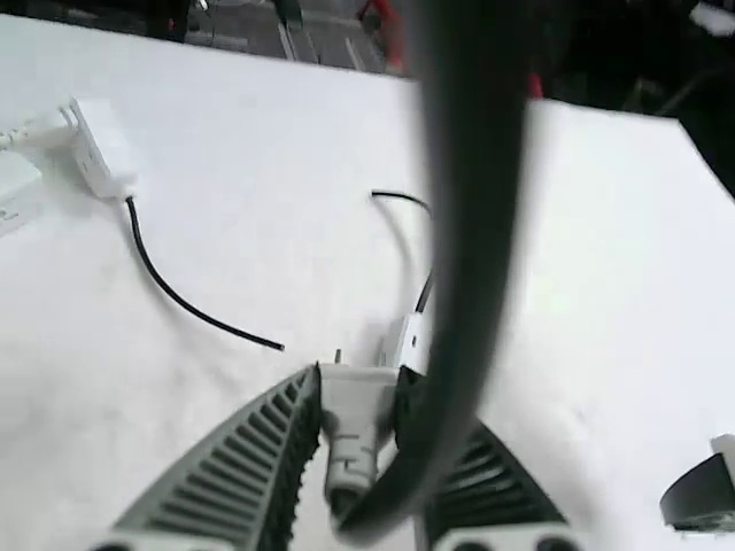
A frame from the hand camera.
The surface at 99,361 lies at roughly 241 millimetres from the camera.
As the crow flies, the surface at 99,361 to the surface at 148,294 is 39 millimetres.
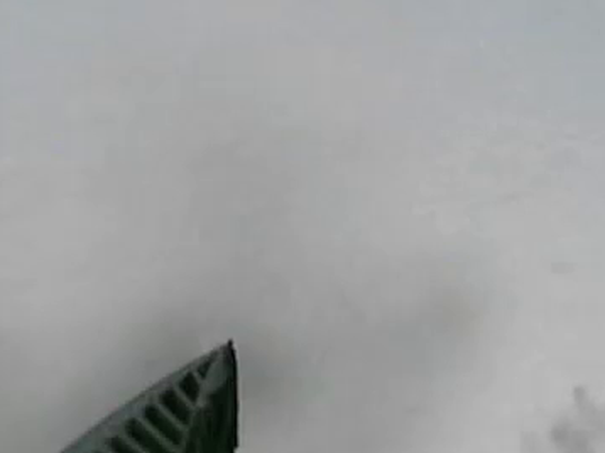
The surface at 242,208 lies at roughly 216 millimetres from the camera.
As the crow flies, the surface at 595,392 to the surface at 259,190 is 104 millimetres.
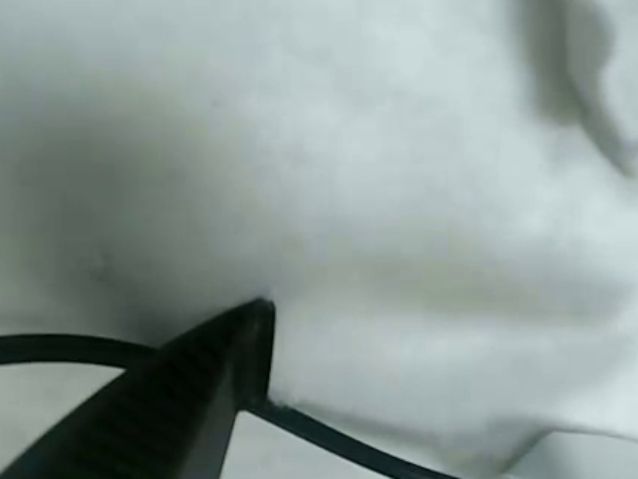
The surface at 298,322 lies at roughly 116 millimetres from the camera.
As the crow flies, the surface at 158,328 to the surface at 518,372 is 67 millimetres.
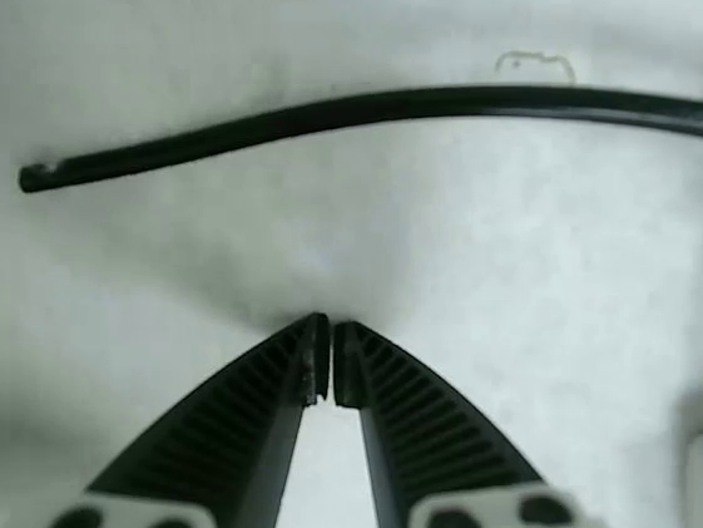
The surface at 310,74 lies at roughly 110 millimetres from the camera.
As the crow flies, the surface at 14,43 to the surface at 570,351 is 137 millimetres.
